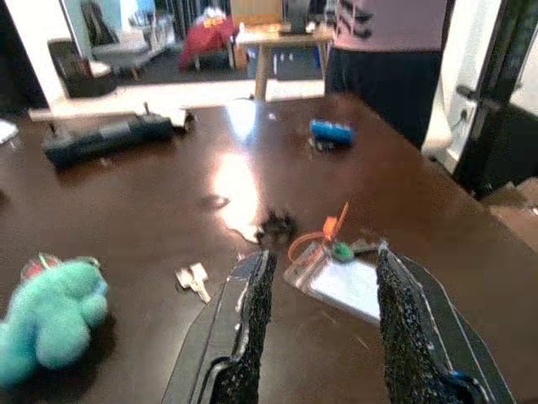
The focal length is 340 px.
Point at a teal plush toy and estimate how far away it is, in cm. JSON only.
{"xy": [51, 316], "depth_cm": 24.1}
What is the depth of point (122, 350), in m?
0.255
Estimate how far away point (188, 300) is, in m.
0.297
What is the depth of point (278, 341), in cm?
26.5
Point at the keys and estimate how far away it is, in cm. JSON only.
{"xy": [192, 279], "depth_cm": 31.8}
